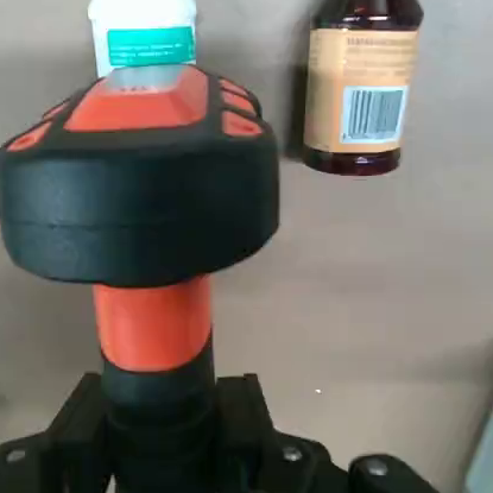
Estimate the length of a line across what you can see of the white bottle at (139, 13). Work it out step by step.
Physical size ≈ 4.3 cm
Edges: (91, 21), (195, 5)
Size in the image = √((195 − 91)² + (21 − 5)²) = 105 px
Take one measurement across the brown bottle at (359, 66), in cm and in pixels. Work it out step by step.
Physical size ≈ 4.0 cm
Edges: (309, 63), (411, 71)
Size in the image = √((411 − 309)² + (71 − 63)²) = 102 px
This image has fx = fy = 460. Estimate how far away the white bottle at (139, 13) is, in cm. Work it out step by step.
Depth = focal length × physical size / size in the image = 460 × 4.3 / 105 = 18.8 cm
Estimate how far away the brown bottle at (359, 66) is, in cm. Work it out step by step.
Depth = focal length × physical size / size in the image = 460 × 4.0 / 102 = 18.0 cm
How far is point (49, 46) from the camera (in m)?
0.227
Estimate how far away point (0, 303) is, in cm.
30.9
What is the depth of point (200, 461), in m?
0.115
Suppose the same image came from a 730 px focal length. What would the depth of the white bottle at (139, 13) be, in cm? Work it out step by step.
Depth = focal length × physical size / size in the image = 730 × 4.3 / 105 = 29.9 cm
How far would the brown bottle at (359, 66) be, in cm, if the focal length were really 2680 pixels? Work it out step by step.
Depth = focal length × physical size / size in the image = 2680 × 4.0 / 102 = 105.1 cm
